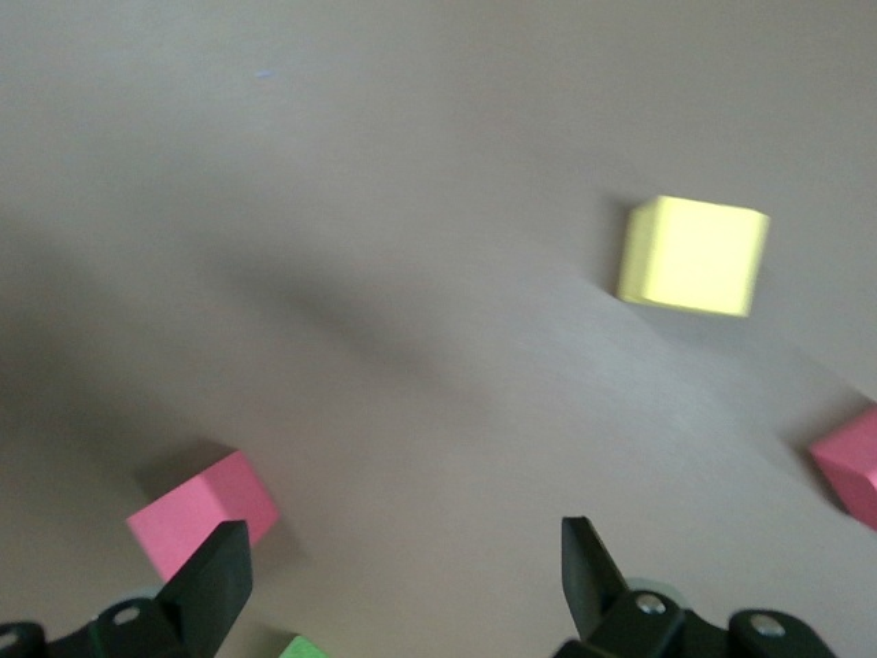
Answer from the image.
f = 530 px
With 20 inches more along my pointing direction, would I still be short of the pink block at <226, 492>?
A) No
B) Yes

A

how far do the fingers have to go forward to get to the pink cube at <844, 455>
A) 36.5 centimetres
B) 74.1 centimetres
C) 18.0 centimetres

C

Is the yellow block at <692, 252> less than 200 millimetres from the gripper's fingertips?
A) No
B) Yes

A

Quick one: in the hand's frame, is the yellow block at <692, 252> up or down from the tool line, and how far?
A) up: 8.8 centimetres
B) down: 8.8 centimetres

A

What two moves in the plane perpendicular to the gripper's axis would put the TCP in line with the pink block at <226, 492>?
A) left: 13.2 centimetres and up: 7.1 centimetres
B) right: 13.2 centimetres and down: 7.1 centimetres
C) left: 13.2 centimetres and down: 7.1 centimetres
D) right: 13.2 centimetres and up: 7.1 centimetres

C

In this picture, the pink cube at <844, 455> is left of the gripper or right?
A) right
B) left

A

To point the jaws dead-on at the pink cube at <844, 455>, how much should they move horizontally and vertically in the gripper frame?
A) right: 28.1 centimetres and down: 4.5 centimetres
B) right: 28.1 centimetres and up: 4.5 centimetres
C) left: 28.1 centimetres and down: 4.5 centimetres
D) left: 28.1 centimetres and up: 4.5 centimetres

A

